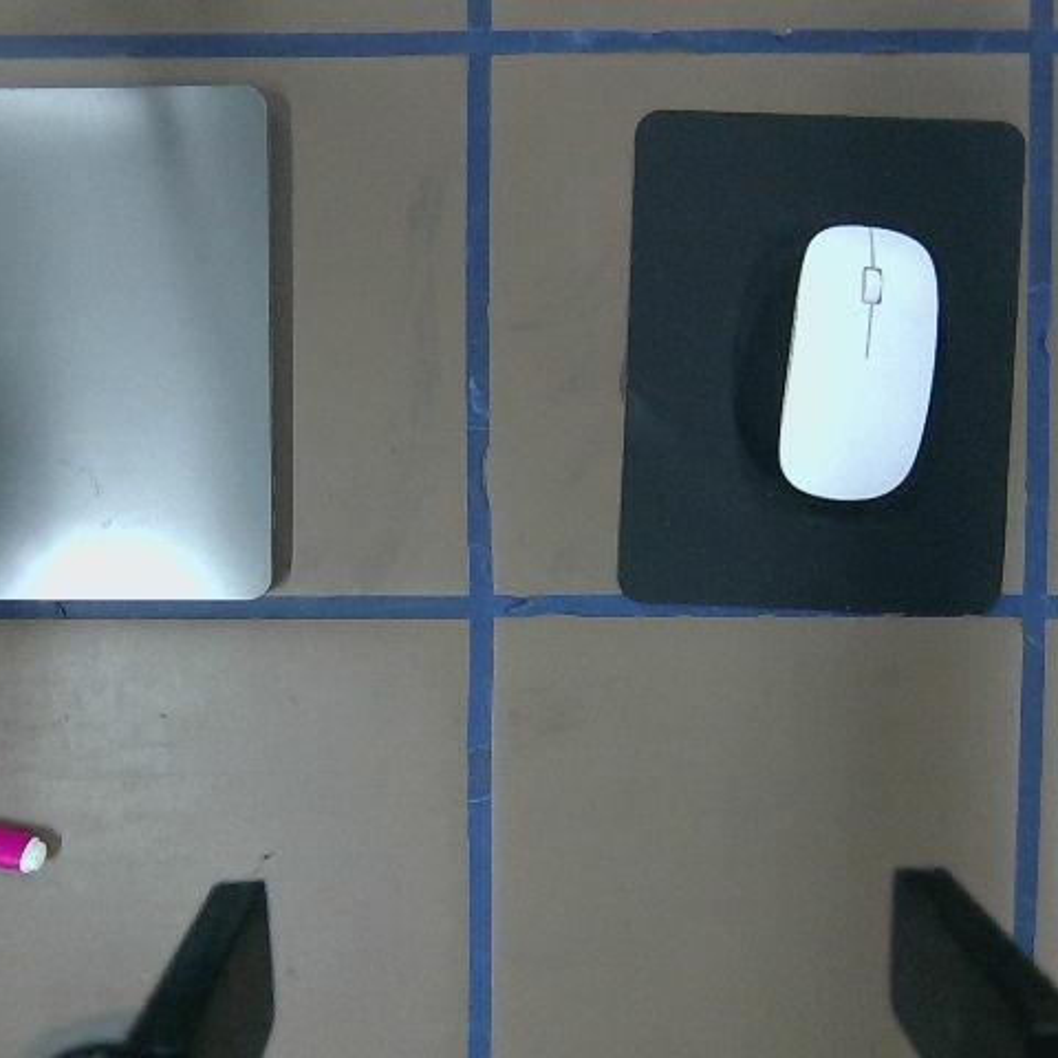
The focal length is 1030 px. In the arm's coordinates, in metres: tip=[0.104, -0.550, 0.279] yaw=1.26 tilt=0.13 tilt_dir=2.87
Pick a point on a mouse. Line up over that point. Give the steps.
Mouse: pixel (858, 386)
Going straight down, the gripper lands at: (533, 676)
Offset right in the picture ≈ 0.133 m
Offset up in the picture ≈ 0.118 m
Picture right, in the arm's axes = (cos(yaw), sin(yaw)) = (cos(1.26), sin(1.26)) = (0.306, 0.952)
Picture up, in the arm's axes = (-sin(yaw), cos(yaw)) = (-0.952, 0.306)
Move = offset right × picture right + offset up × picture up = 0.133 × (0.306, 0.952) + 0.118 × (-0.952, 0.306) = (-0.072, 0.163) m
New position = tip + move = (0.104, -0.550) + (-0.072, 0.163) = (0.032, -0.387) m
Length of the move = √((-0.072)² + 0.163²) = 0.178 m
Lined up to begin with (within 0.02 m)? 0.178 ≥ 0.02, so no
